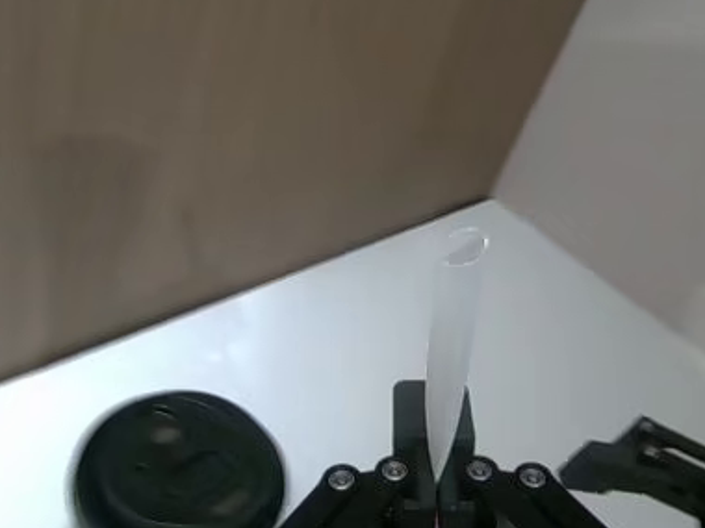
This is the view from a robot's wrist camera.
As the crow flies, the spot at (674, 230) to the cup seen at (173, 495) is 0.540 metres.
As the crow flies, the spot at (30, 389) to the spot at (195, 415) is 0.156 metres.
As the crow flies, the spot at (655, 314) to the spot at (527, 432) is 0.221 metres.
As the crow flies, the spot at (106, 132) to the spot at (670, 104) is 0.489 metres.
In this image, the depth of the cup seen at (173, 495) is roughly 0.291 metres.
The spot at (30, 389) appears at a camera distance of 0.427 metres.
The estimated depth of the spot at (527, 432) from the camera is 0.575 metres.
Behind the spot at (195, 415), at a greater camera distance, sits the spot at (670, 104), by 0.316 metres.
